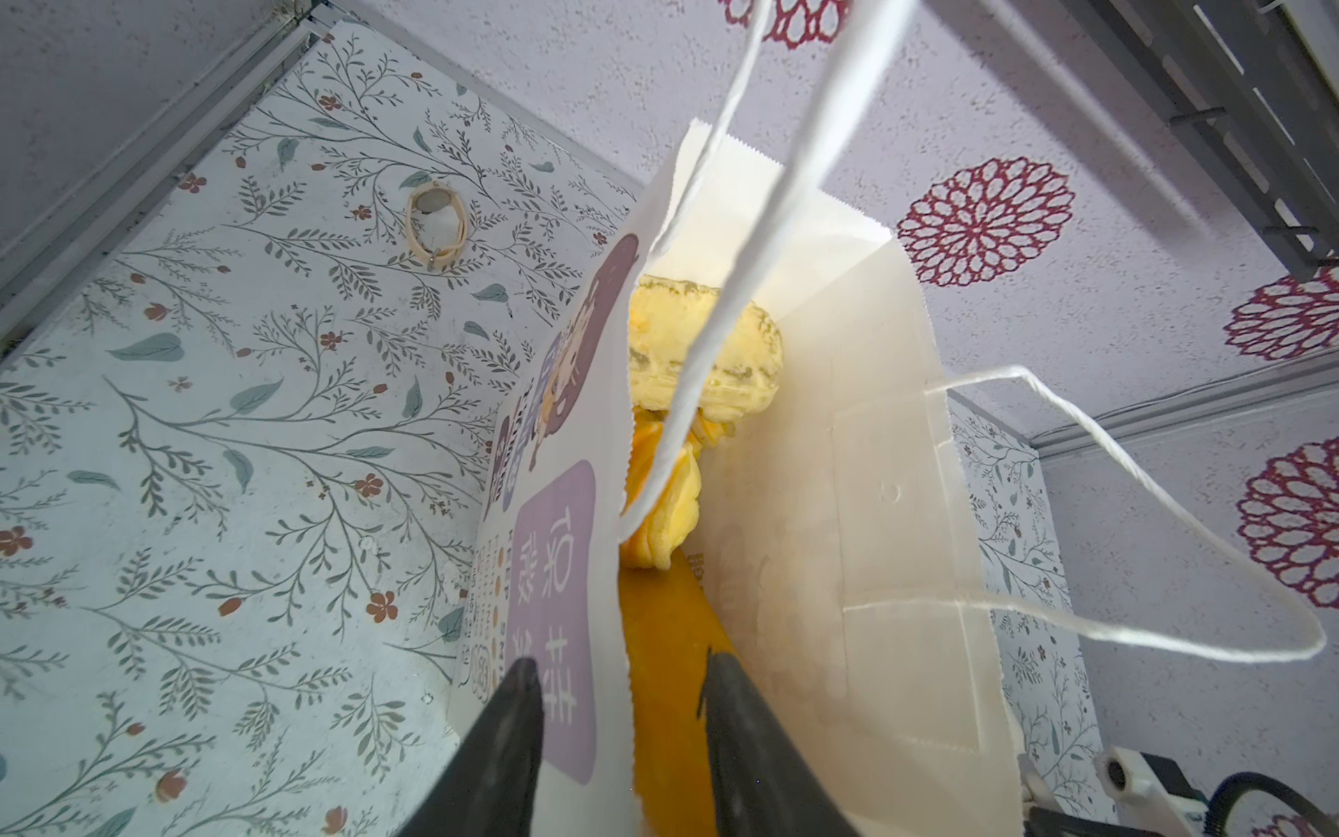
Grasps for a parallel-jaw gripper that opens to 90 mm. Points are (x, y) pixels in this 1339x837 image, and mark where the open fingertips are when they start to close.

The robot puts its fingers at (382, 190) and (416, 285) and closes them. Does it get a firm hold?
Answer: No

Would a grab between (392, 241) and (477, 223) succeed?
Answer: Yes

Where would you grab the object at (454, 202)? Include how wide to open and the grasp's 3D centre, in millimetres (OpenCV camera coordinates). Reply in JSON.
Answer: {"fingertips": [[391, 218], [476, 244]], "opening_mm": 69, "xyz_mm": [-168, -147, 406]}

